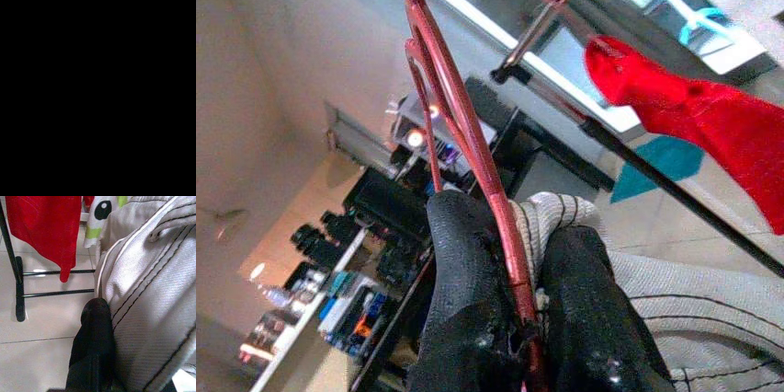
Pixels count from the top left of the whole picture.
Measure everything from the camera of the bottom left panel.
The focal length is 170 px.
What's the depth to the cloth @ <160, 290>? [centimetres] A rough figure will do. Tell me briefly.
=> From the viewpoint of this photo, the cloth @ <160, 290> is 6 cm away.
I'd like the distance from the camera to pixel <137, 344>. [centimetres] A rough figure will do. Tell me briefly.
=> The distance from the camera to pixel <137, 344> is 6 cm.
Camera distance of pixel <12, 260>? [centimetres] A rough figure will do. Tell me briefly.
=> The estimated depth of pixel <12, 260> from the camera is 72 cm.
Looking at this photo, what's the depth of pixel <4, 348>? [centimetres] A rough figure will do. Tell me briefly.
=> Seen from the camera, pixel <4, 348> lies at a depth of 66 cm.
Is the gap between the camera and pixel <11, 295> smaller than 200 cm?
=> yes
